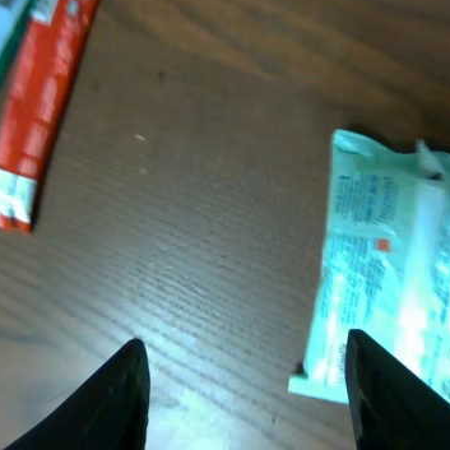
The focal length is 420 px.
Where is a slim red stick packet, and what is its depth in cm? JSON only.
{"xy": [64, 10], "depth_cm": 22.1}
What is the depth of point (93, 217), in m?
0.231
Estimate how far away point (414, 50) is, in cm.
19.9
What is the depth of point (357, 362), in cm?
8.4
